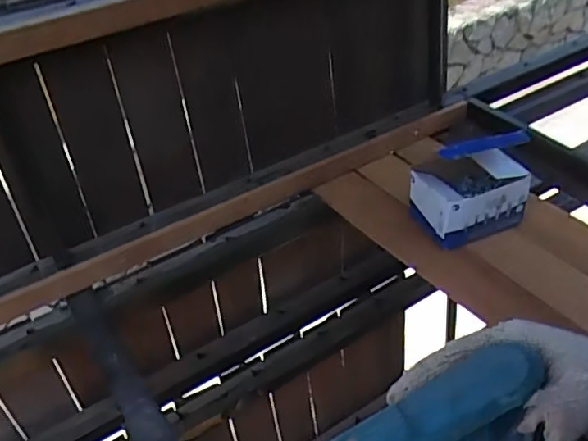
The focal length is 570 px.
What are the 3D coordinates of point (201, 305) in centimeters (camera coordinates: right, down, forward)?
(-13.9, 12.7, 84.1)

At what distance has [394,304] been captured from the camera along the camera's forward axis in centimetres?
105.2

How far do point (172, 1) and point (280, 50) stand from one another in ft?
0.60

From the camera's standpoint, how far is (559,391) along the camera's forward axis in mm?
338

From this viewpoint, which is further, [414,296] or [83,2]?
[414,296]

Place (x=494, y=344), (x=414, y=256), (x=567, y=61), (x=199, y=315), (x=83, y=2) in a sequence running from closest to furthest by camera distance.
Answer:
(x=494, y=344) < (x=83, y=2) < (x=414, y=256) < (x=199, y=315) < (x=567, y=61)

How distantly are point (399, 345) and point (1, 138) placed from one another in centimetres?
78.8

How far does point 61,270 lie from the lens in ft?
2.29

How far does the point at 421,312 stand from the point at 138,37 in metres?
0.69

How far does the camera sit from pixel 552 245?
755 mm

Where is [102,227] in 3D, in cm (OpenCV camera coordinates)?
(-25.7, 0.9, 74.9)

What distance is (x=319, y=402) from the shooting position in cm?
108.5

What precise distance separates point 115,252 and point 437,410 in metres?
0.49

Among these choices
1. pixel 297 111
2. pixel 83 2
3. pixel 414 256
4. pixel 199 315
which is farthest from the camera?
pixel 297 111

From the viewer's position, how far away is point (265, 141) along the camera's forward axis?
108.6 cm

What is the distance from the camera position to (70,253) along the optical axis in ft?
2.38

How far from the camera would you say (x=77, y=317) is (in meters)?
0.69

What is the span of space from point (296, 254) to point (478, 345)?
517 millimetres

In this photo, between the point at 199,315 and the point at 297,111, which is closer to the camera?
the point at 199,315

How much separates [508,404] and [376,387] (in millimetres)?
821

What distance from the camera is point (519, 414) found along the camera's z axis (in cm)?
34.4

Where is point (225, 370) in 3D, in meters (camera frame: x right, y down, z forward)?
(-0.111, 0.241, 0.902)
